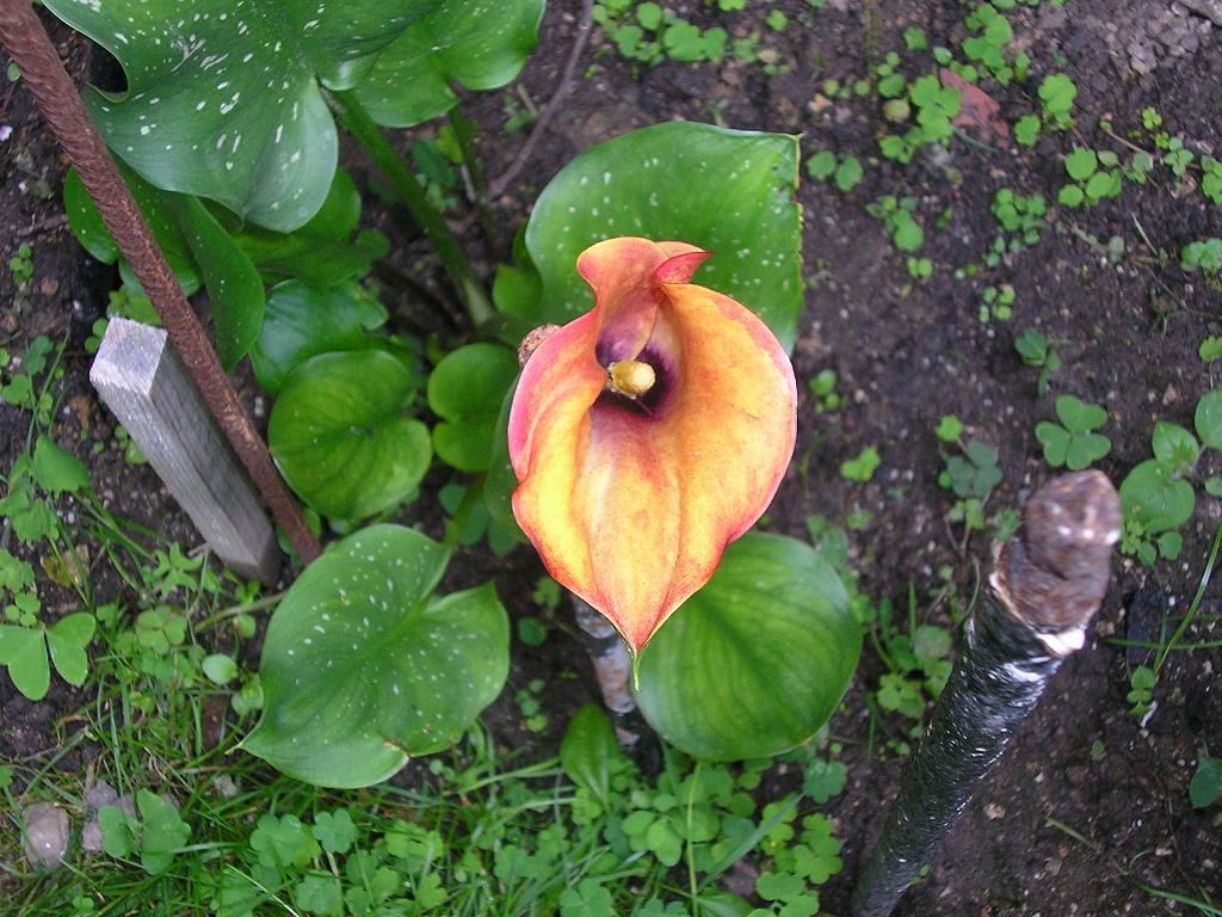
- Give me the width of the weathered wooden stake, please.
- That'd be about 2.3 centimetres.
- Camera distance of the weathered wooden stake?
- 53.8 centimetres.
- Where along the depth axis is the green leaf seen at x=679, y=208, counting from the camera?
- 54.6 centimetres or so.
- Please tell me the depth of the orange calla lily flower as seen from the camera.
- About 47.7 centimetres.
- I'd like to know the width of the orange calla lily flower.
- About 7.5 centimetres, judging by the image.
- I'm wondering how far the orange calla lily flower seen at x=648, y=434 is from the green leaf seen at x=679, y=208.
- Around 10.1 centimetres.
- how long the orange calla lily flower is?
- Looks like 11.1 centimetres.
